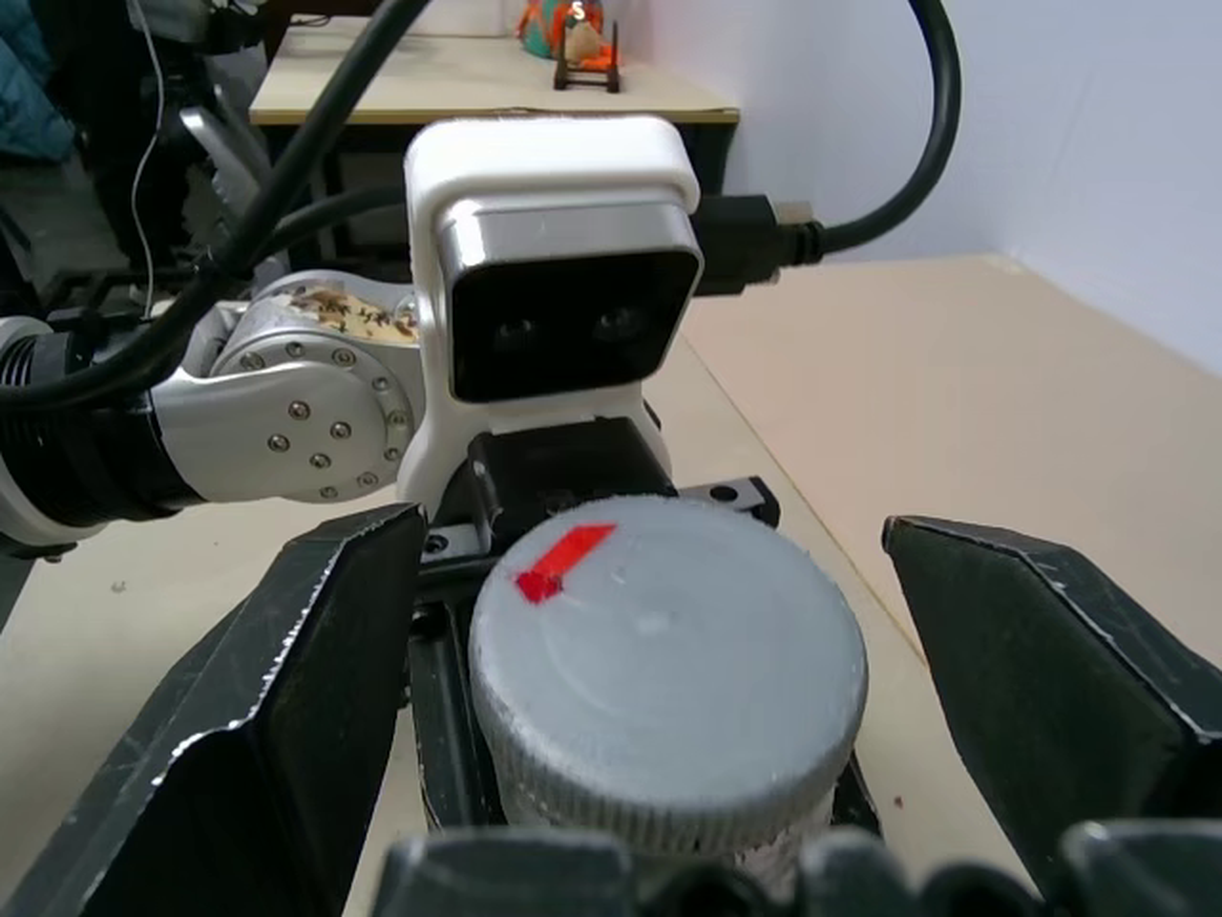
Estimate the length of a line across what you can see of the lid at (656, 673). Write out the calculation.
True span ~ 4.3 cm
Edges: (472, 627), (859, 724)
Apparent span = sqrt((859 - 472)**2 + (724 - 627)**2) = 399 px
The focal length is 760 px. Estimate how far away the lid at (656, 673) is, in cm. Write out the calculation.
Distance from the camera = focal length * true span / apparent span = 760 * 4.3 / 399 = 8.2 cm
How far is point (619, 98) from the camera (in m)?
1.143
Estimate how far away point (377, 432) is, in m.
0.200
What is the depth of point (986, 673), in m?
0.082
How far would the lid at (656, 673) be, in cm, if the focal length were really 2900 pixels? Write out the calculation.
Distance from the camera = focal length * true span / apparent span = 2900 * 4.3 / 399 = 31.3 cm
